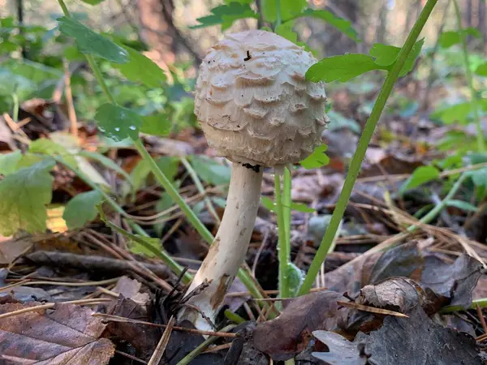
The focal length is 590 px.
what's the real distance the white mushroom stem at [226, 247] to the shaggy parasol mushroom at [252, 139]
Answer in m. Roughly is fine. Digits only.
0.06
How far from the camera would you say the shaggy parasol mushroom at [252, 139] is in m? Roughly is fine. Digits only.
0.24
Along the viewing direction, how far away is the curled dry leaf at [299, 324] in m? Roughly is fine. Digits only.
0.25
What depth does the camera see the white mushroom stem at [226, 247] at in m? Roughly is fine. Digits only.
0.27
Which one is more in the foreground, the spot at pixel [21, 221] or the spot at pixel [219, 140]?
spot at pixel [219, 140]
